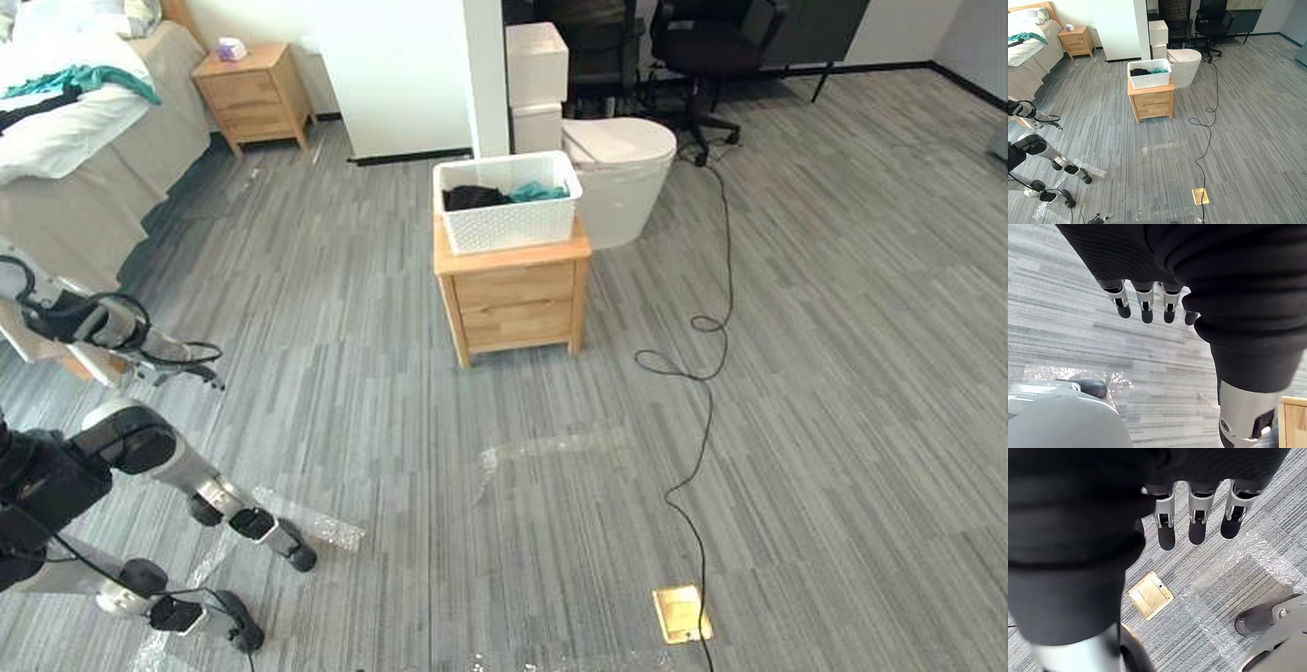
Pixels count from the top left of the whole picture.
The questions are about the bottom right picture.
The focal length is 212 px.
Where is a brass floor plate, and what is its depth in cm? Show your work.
Pixel: (1151, 595)
Endpoints: (1139, 581), (1161, 610)
Size in the image = √((1161 - 1139)² + (610 - 581)²) = 36 px
True size ≈ 10.6 cm
Distance = focal length × true size / size in the image = 212 × 10.6 / 36 = 62.4 cm
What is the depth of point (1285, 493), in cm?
58.8
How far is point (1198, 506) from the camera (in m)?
0.155
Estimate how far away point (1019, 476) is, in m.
0.036
